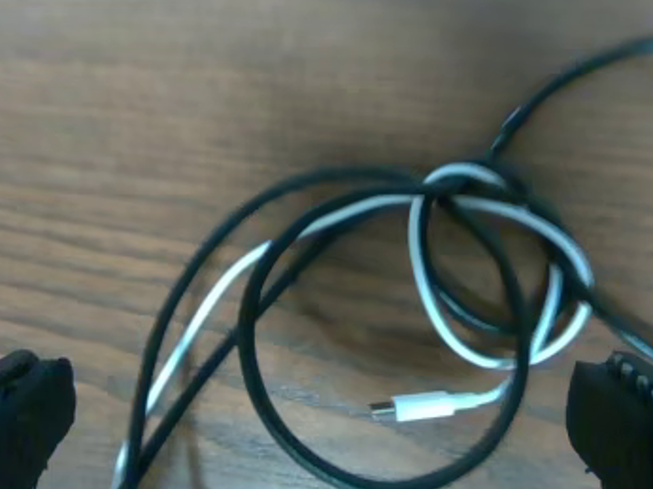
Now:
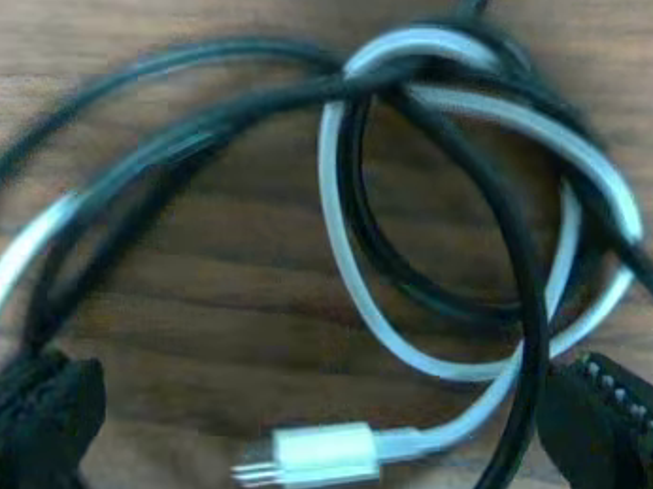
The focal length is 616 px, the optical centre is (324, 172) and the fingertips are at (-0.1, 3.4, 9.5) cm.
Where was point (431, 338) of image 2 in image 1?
[478, 346]
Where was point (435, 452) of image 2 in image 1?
[482, 405]
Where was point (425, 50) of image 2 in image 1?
[464, 176]
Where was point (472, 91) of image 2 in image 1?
[492, 199]
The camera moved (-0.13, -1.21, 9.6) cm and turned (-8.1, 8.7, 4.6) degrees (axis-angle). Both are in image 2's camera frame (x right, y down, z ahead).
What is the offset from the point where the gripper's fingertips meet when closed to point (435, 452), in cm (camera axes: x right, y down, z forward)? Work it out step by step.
Match in image 1: (482, 405)
Lens distortion: small
Corrected for the turn = (482, 405) rotated by (8.1, -8.7, -4.6) degrees = (394, 296)
Parallax in y = 296 - 452 = -156 px
Pixels from centre = 296 - 172 = 124 px
Depth = (focal length * move down - pixels from centre * move ahead) / parallax = (616 * (-1.21) - 124 * 9.6) / (-156) = (-745.36 - 1190.4) / (-156) = -1935.76 / (-156) = 12.4 cm
Right of the camera = (x - centre x) * depth / focal length = (435 - 324) * 12.4 / 616 = 2.2 cm
Down from the camera = (y - centre y) * depth / focal length = (452 - 172) * 12.4 / 616 = 5.6 cm
Offset = (right, down, depth) - fingertips = (2.2, 5.6, 12.4) - (-0.1, 3.4, 9.5) = (2.3, 2.2, 2.9) cm
If I closed now, would that point be between the fingertips? no
